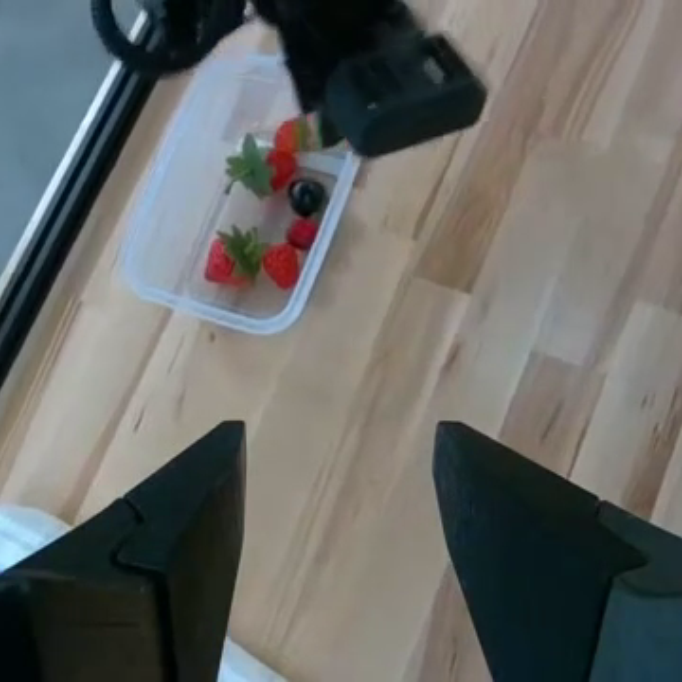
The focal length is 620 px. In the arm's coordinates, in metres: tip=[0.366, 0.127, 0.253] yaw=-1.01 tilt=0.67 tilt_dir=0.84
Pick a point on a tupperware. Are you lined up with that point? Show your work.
Tupperware: pixel (182, 266)
Spot straight below the gripper: (414, 503)
Error right in the image ≈ -0.148 m
Error up in the image ≈ 0.160 m
Image right, in the arm's axes = (cos(yaw), sin(yaw)) = (cos(-1.01), sin(-1.01)) = (0.532, -0.847)
Image up, in the arm's axes = (-sin(yaw), cos(yaw)) = (0.847, 0.532)
Move = error right * image right + error up * image up = -0.148 * (0.532, -0.847) + 0.160 * (0.847, 0.532) = (0.057, 0.210) m
Target = tip + move = (0.366, 0.127) + (0.057, 0.210) = (0.423, 0.337) m
Length of the move = sqrt(0.057^2 + 0.210^2) = 0.218 m
Lined up (within 0.02 m)? 0.218 >= 0.02, so no
